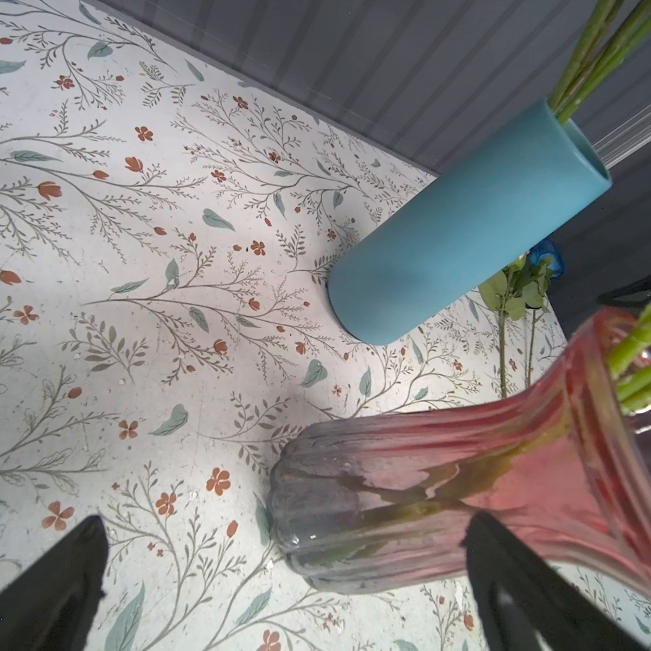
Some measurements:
Would a 1.9 in gap between the fingers be too small for the blue vase located at [533, 174]?
=> yes
When the pink vase located at [620, 493] is moved over to the blue vase located at [533, 174], does it end up farther from the camera or closer to it?
=> farther
For reaching the pink vase located at [620, 493], does the blue vase located at [533, 174] go up or down in the picture?
=> down
